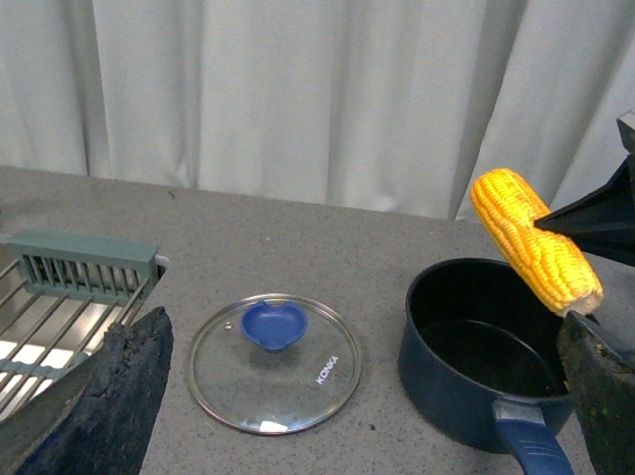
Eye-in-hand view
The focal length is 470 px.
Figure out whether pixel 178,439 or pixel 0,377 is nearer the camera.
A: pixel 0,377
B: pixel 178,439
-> B
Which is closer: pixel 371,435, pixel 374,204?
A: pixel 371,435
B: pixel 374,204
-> A
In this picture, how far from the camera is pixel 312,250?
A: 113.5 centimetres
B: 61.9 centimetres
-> B
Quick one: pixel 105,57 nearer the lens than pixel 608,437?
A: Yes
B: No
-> B
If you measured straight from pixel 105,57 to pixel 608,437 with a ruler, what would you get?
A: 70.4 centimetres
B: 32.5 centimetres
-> A
